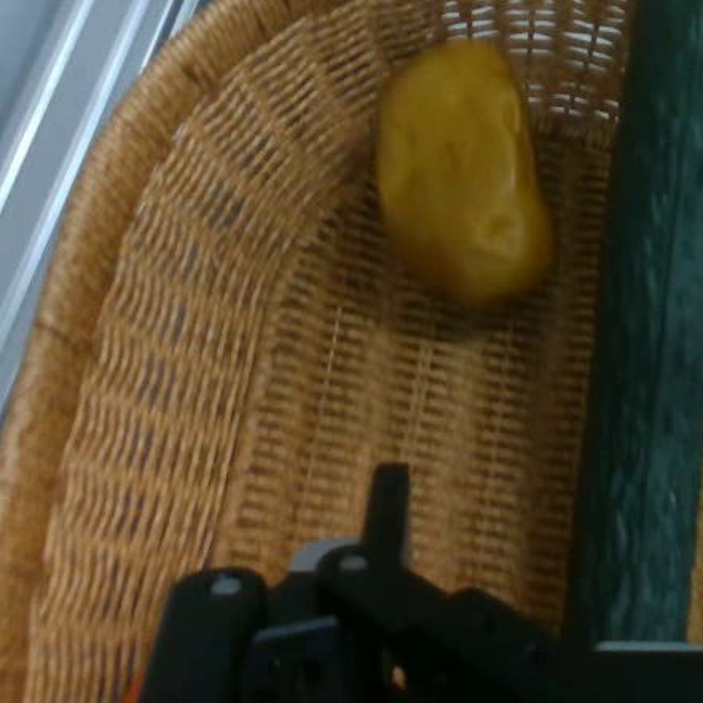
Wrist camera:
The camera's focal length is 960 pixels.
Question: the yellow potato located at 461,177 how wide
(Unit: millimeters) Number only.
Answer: 54

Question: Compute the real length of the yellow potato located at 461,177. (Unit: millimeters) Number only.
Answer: 89

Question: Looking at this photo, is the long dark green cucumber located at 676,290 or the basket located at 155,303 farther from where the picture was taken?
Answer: basket

